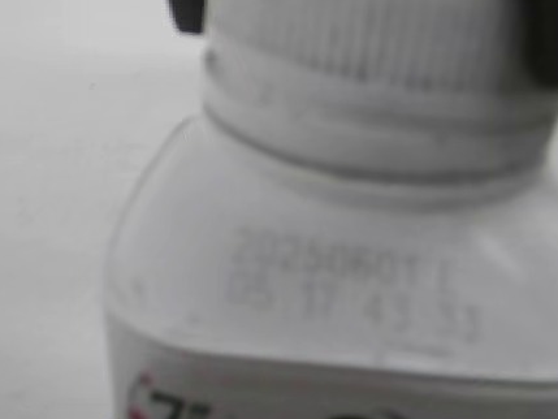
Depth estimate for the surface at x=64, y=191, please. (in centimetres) The distance from the camera to the surface at x=64, y=191 is 24.7 centimetres.
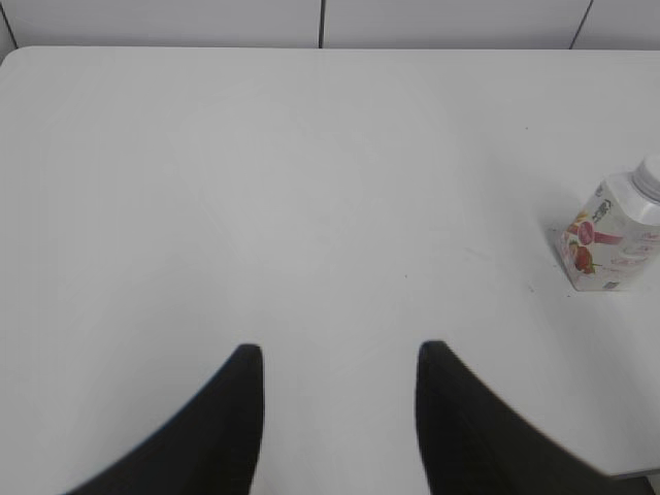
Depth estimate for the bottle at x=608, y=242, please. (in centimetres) The distance from the camera to the bottle at x=608, y=242 is 38.7 centimetres.
